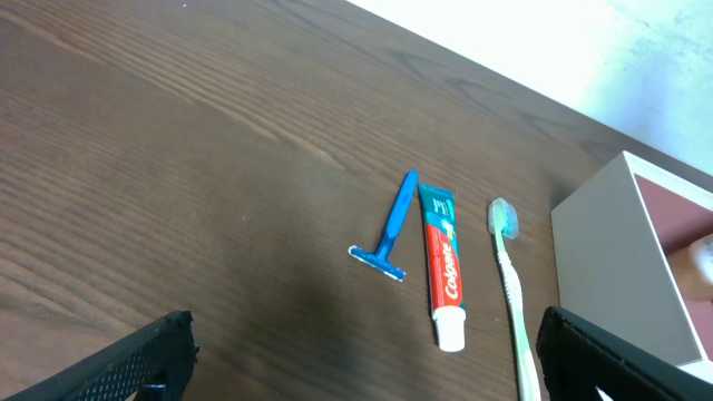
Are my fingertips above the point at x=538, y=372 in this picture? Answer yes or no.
Yes.

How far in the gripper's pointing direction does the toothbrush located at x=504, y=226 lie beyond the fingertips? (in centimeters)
21.1

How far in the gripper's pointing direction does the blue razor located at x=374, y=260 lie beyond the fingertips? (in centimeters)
14.5

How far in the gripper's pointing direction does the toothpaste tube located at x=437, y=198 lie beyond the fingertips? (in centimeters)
21.4

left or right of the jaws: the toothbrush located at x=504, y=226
right

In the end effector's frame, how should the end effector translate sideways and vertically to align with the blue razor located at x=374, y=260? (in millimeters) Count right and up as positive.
(12, -81)

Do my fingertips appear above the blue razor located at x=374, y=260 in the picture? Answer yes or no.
No.

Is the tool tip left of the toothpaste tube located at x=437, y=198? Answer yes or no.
Yes.

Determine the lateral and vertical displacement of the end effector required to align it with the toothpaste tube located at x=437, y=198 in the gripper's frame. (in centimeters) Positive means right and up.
(6.8, -6.5)

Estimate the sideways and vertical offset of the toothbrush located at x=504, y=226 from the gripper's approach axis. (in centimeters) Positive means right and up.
(13.0, -9.1)

